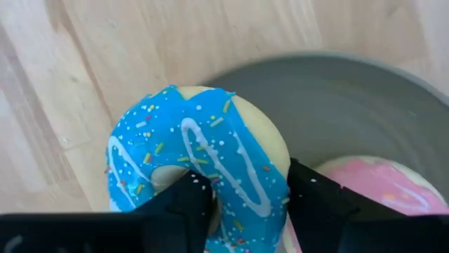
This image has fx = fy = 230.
1. To get the blue sprinkled donut at pixel (197, 141) over to the pink donut at pixel (382, 183), would it have to go right or left in the image?
right
2. In the image, should the pink donut at pixel (382, 183) move up or down to reach the blue sprinkled donut at pixel (197, 141)?
up
